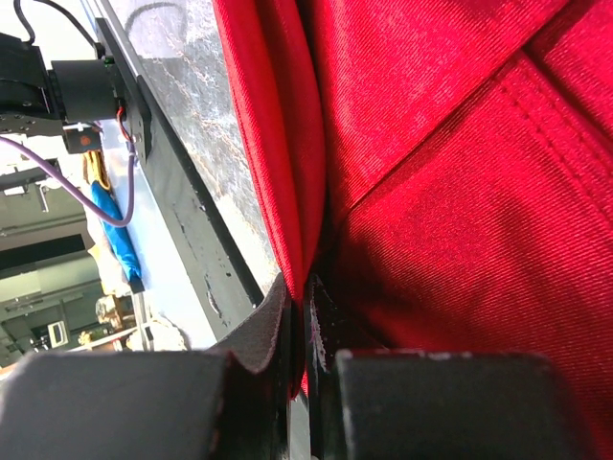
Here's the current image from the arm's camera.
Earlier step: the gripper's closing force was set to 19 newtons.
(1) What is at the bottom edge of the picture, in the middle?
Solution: Those are the dark fingers of the gripper.
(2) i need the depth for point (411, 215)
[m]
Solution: 0.103 meters.
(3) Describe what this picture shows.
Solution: A gripper with dark fingers is pinching a fold of red fabric beside a grey speckled surface, with black equipment, cables and a cluttered room on the left.
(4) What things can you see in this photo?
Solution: I can see red fabric, dark gripper fingers, a grey speckled surface with a black edge, a black device with cables, and a blurry cluttered background.
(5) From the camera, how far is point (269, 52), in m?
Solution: 0.114 meters from the camera.
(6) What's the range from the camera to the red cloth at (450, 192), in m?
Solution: It's roughly 0.091 meters from the lens.
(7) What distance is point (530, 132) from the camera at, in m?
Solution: 0.073 meters, roughly.
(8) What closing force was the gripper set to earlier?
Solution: It was set to 19 newtons.
